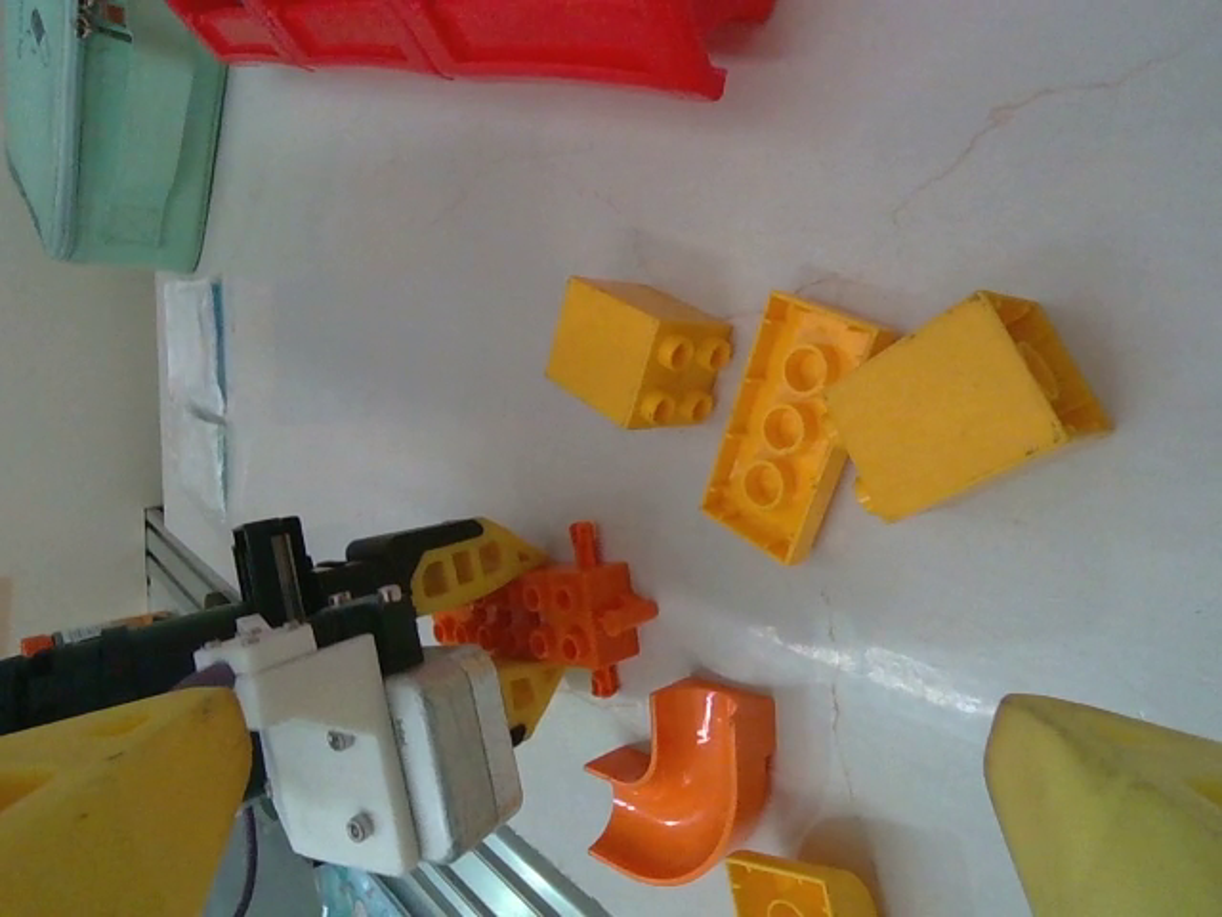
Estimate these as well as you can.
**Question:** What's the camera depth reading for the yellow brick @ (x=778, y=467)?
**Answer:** 0.194 metres

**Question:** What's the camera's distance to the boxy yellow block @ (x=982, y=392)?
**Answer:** 0.137 metres

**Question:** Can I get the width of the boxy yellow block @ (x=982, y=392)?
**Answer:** 0.031 metres

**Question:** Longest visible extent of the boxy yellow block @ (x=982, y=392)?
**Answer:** 0.049 metres

